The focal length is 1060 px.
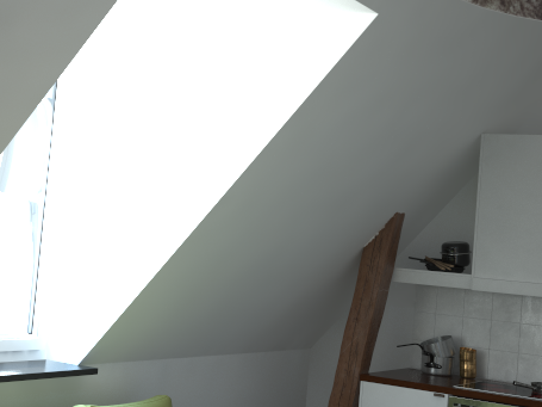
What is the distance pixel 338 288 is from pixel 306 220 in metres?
1.23

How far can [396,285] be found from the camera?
272 inches

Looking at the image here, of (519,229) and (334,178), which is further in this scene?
(519,229)

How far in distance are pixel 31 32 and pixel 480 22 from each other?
2662 millimetres

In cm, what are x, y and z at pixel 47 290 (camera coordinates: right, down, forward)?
(-108, 42, 506)

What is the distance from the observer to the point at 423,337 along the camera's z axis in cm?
679

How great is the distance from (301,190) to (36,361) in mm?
1520

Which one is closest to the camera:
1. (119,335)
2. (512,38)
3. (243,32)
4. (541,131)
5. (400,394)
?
(243,32)

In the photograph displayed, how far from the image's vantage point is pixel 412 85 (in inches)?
202

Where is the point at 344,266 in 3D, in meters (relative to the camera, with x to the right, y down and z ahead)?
(0.44, 0.38, 6.41)

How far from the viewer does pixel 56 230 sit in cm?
511

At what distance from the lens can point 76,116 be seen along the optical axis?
513 cm

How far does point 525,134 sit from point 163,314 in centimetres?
268

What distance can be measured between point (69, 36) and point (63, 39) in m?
0.02

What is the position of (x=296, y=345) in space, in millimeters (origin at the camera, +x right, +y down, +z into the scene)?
(159, 919, 6914)

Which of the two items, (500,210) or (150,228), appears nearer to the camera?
(150,228)

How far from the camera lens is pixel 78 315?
16.5 ft

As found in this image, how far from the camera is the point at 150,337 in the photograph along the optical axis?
531 centimetres

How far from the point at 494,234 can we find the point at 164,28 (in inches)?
93.8

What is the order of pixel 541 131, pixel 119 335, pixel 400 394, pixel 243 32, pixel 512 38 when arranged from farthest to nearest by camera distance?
pixel 541 131 → pixel 400 394 → pixel 512 38 → pixel 119 335 → pixel 243 32

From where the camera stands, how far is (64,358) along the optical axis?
198 inches

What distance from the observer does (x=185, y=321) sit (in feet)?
17.9

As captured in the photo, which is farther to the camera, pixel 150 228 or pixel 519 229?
pixel 519 229
